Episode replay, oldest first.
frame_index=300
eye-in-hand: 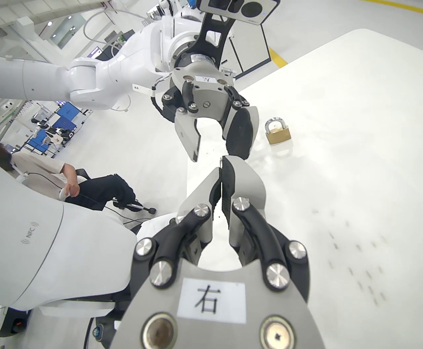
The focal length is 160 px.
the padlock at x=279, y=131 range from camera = 31.0 cm
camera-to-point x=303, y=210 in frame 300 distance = 23.7 cm
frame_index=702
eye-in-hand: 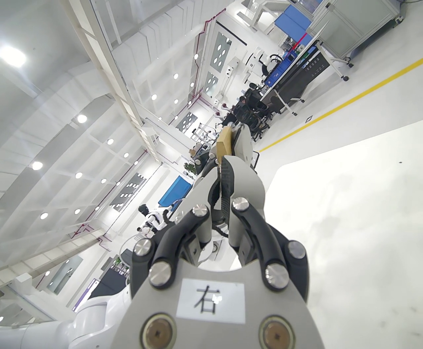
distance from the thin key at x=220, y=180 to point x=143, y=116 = 579.1 cm
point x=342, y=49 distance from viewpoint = 243.7 cm
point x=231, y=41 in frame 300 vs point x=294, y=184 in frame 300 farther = point x=231, y=41 in frame 300
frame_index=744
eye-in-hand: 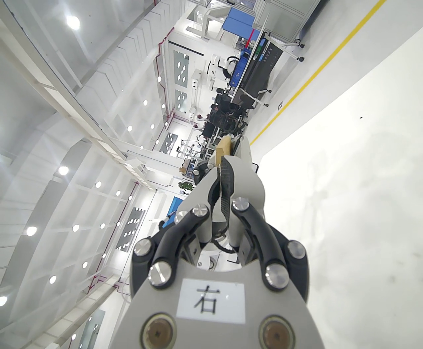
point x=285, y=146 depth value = 56.8 cm
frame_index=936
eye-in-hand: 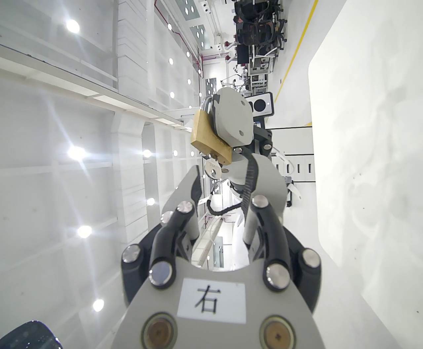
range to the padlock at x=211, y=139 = 17.4 cm
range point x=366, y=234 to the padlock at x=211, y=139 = 37.0 cm
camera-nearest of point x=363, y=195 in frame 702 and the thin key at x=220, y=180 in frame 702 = the thin key at x=220, y=180 in frame 702
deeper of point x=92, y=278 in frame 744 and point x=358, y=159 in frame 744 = point x=92, y=278 in frame 744
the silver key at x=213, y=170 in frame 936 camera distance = 18.5 cm
